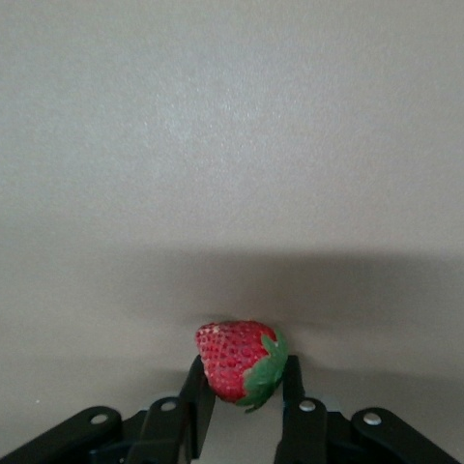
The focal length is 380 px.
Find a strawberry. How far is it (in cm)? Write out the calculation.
Location: (239, 361)
Edges: (234, 321), (259, 406)
Size in pixels = sqrt((259 - 234)^2 + (406 - 321)^2) = 89 px
Real size: about 3.3 cm
Distance from the camera = focal length * real size / size in pixels = 380 * 3.3 / 89 = 14.1 cm
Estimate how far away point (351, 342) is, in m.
0.156
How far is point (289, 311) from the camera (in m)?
0.155
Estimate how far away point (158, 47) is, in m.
0.146
